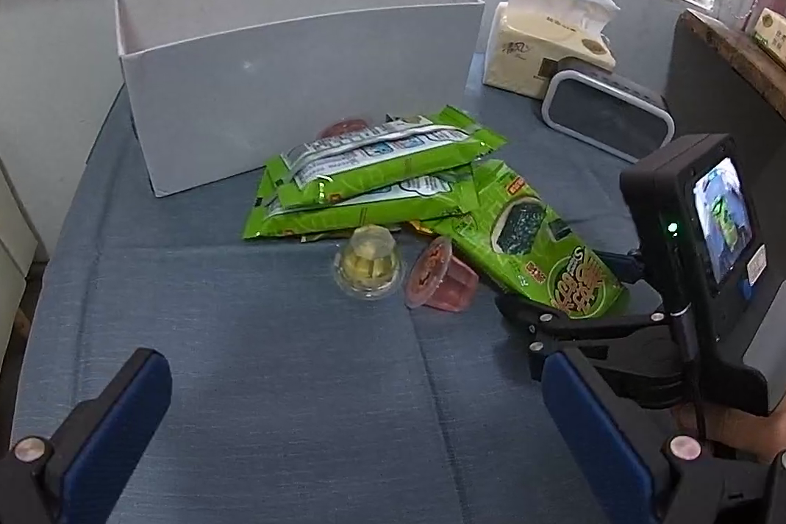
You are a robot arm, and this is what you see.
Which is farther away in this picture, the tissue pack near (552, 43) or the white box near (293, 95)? tissue pack
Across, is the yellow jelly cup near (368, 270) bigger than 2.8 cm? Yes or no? Yes
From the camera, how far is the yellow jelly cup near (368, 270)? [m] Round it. 0.27
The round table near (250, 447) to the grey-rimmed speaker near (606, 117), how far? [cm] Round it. 42
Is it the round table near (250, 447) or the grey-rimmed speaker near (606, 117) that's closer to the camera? round table
